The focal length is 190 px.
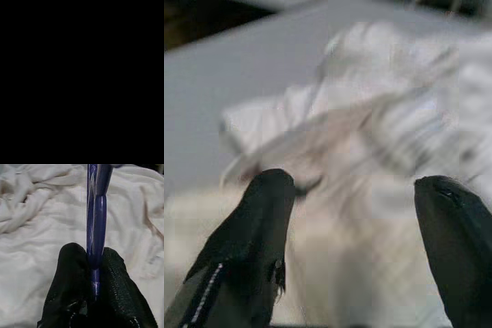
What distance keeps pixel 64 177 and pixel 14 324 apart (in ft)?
0.912

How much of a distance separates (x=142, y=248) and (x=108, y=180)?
0.198 metres

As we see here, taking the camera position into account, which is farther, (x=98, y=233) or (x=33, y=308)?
(x=33, y=308)

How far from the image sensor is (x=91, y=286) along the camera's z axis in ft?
0.233

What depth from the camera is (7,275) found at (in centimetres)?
20.3

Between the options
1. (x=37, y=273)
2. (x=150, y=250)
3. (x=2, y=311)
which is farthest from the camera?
(x=150, y=250)

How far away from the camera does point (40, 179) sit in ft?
1.167

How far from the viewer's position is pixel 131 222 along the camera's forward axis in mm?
271

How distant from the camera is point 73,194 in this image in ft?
1.117

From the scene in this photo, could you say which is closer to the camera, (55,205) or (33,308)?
(33,308)

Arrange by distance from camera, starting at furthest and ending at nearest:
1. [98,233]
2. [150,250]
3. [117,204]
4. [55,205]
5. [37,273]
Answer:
[55,205], [117,204], [150,250], [37,273], [98,233]

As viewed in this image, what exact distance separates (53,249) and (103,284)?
181 mm

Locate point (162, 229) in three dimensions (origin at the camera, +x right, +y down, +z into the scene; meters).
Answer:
(0.115, -0.023, 0.269)

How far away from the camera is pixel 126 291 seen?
6.3 cm

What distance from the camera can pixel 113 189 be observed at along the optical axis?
308 millimetres

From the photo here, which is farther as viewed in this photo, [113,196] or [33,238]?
[113,196]

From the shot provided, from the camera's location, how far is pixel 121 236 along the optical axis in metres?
0.258

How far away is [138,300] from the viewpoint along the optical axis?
0.205 ft

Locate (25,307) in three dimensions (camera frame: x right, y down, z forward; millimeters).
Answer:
(-52, 57, 173)

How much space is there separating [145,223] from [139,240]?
40mm

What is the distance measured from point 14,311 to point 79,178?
0.274m

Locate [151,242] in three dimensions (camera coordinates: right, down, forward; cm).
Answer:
(9.4, -0.5, 25.6)

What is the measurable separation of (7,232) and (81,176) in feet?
0.610
